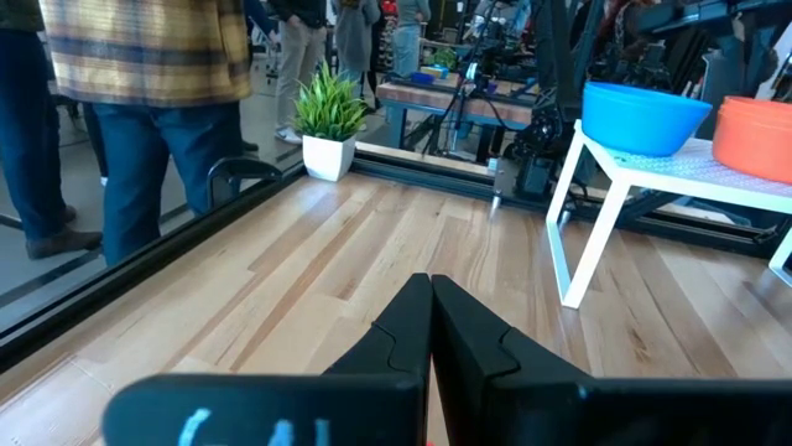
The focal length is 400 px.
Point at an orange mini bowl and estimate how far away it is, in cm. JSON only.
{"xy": [751, 143], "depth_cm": 37.1}
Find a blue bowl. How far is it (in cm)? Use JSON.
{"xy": [641, 122], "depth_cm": 38.7}
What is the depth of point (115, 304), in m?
0.341
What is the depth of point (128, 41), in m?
0.816
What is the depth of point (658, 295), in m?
0.468
